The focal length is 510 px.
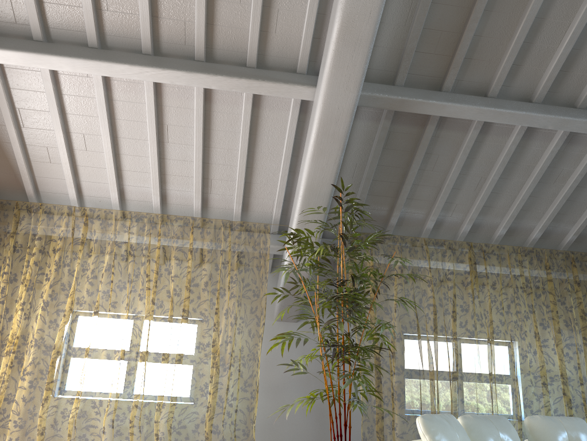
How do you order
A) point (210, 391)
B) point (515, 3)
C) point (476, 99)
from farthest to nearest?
point (210, 391), point (476, 99), point (515, 3)

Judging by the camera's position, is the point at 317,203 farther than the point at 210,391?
No

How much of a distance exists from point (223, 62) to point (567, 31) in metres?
2.84

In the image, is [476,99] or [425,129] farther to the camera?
[425,129]

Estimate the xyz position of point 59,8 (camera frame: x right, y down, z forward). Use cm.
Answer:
(-183, -165, 396)

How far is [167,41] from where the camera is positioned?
13.7 feet

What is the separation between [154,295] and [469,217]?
50.3 feet

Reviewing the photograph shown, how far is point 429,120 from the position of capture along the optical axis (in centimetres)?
468

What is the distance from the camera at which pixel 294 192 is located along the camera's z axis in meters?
5.37

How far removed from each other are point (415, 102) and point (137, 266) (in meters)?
10.5

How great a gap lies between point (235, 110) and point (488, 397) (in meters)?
8.03

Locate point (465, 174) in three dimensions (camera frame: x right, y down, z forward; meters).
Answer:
(1.76, -0.47, 5.22)

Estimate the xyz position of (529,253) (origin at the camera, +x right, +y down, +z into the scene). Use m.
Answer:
(4.87, 0.68, 10.47)

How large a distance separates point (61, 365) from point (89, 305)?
159 centimetres

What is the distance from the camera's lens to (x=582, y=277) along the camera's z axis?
33.8 ft

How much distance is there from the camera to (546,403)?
12.7m

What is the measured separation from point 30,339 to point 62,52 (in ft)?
28.4

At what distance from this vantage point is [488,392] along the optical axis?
32.4 feet

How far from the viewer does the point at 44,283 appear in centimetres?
1230

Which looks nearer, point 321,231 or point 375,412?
point 321,231

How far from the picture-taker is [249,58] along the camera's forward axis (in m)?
4.21

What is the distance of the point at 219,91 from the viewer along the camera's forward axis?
14.8 feet

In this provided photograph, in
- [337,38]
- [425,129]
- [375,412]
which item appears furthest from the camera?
[375,412]
